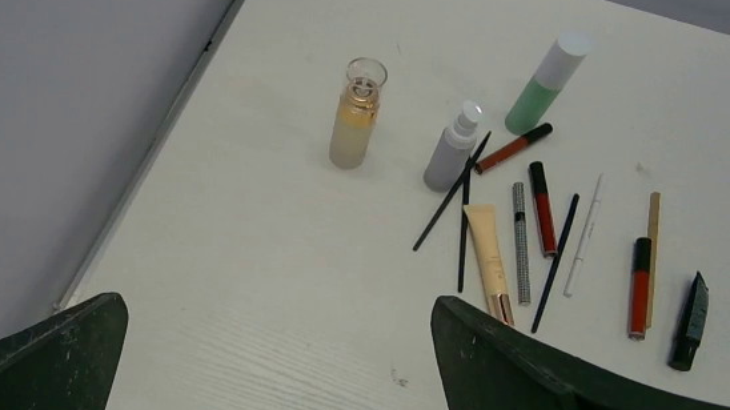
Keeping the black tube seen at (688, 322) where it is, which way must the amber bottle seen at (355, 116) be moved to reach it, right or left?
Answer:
Right
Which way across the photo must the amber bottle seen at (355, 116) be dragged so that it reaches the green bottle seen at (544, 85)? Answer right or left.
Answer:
Right
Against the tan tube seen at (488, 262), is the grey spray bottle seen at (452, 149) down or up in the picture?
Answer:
Up
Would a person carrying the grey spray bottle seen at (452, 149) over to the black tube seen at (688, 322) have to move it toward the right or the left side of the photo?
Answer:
Right
